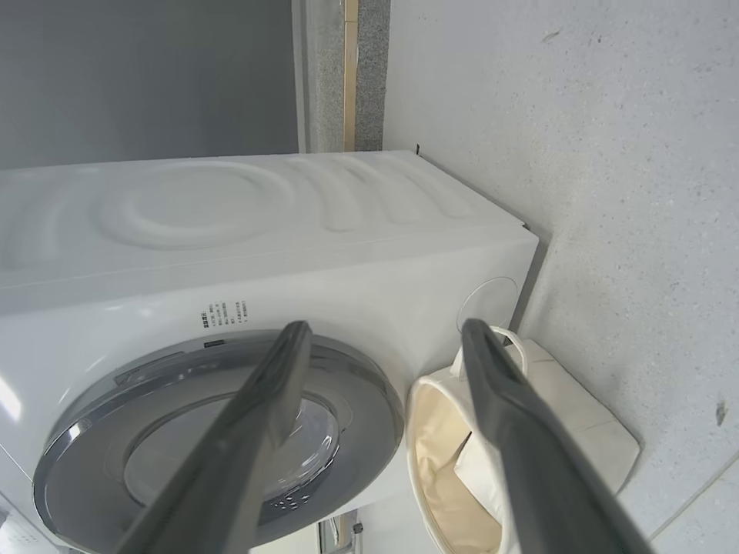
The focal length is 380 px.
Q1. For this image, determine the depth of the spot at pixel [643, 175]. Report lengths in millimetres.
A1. 455mm

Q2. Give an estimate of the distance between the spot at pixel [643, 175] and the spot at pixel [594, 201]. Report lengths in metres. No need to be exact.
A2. 0.07m

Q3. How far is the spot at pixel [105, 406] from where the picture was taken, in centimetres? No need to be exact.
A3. 38cm

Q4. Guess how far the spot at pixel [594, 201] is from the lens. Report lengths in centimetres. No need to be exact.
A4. 52cm

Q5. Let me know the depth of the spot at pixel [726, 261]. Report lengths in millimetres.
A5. 368mm

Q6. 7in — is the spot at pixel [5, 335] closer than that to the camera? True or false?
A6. false

